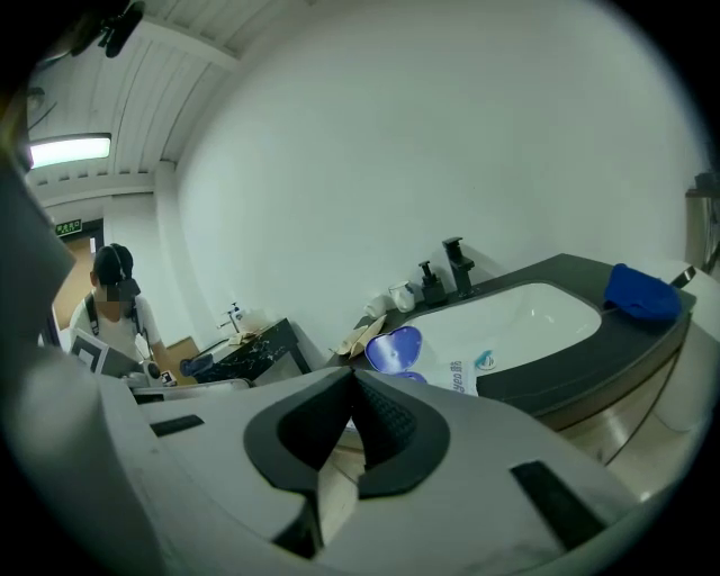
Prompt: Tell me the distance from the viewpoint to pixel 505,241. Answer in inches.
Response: It's 17.4 in away.

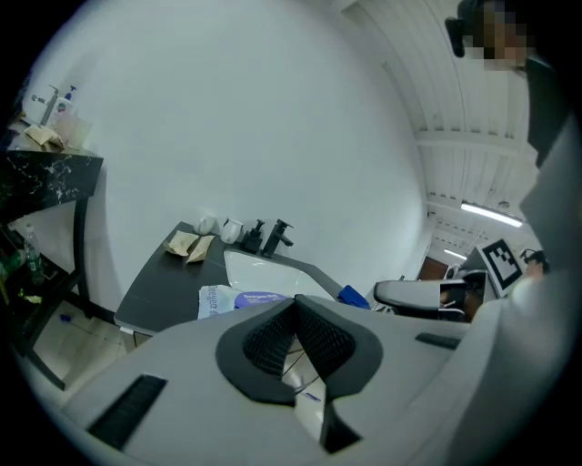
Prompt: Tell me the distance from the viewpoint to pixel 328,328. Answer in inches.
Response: It's 2.6 in away.

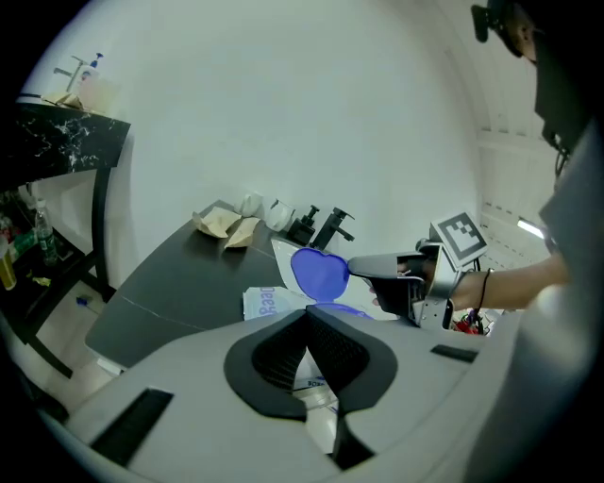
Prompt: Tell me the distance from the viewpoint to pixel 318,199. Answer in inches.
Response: It's 20.7 in away.

